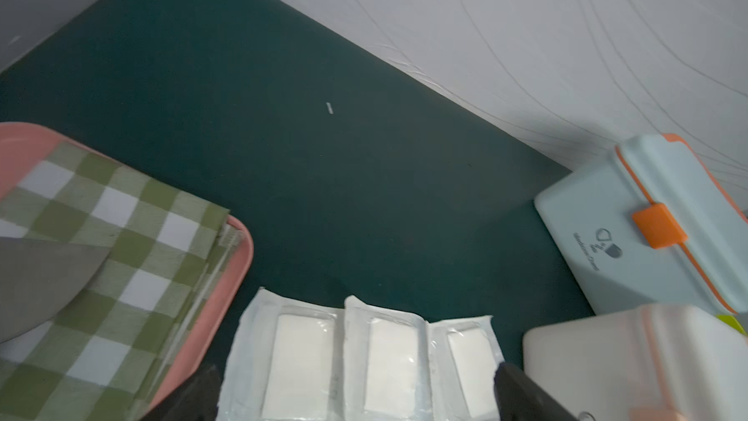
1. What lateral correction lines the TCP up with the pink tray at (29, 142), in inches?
10.4 to the left
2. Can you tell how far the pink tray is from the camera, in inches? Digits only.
8.9
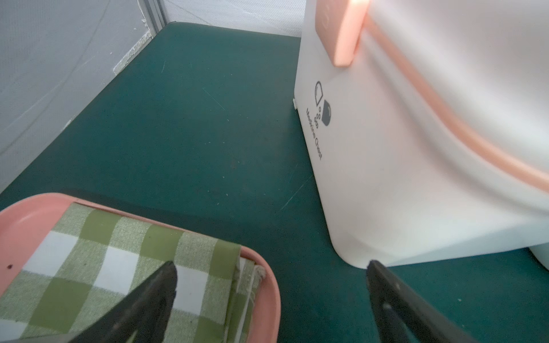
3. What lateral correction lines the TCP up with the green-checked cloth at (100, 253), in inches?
4.7 to the left
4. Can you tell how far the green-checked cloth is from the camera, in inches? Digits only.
5.2
